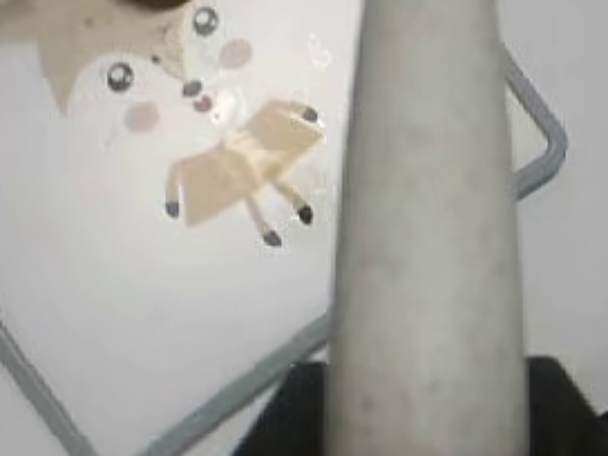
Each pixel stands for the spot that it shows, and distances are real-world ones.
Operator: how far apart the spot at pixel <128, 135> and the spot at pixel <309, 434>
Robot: 33.7 cm.
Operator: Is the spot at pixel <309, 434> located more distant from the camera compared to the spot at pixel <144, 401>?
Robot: No.
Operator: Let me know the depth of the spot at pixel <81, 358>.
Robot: 42.7 cm.
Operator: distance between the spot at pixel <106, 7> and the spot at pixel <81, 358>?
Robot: 13.1 cm.
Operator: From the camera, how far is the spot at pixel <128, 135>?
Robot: 42.6 cm.
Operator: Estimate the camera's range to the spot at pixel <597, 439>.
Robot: 9.8 cm.
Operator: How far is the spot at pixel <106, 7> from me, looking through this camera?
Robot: 41.9 cm.
